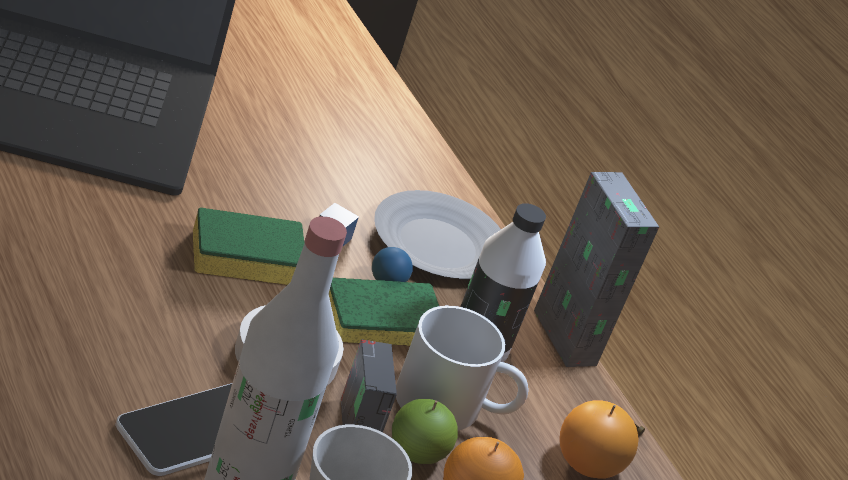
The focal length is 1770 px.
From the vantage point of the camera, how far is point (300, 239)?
1.825 m

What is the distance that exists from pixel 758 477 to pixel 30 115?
152.2 cm

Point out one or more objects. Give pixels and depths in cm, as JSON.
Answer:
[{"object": "bottle", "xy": [508, 273], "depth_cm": 172.9}, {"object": "plate", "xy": [435, 231], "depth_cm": 195.1}]

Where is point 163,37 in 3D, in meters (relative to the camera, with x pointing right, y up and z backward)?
(-0.301, 0.234, -2.050)

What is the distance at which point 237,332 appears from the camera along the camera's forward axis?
5.679 ft

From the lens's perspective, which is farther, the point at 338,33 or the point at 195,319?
the point at 338,33

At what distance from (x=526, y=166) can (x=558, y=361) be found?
1685 millimetres

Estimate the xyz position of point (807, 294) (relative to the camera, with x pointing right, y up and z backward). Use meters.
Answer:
(0.739, -0.105, -3.418)

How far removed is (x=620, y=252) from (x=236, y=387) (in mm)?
457

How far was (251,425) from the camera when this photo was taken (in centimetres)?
146.9

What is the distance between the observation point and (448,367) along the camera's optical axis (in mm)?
1656

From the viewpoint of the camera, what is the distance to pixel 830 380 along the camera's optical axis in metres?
3.215

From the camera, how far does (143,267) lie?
1.769m

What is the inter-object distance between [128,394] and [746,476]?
1560 mm

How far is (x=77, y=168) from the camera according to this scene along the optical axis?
6.101ft

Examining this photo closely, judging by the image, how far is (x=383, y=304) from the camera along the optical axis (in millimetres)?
1789

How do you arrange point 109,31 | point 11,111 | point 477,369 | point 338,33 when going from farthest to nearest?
point 338,33, point 109,31, point 11,111, point 477,369

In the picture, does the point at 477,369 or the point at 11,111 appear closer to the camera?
the point at 477,369
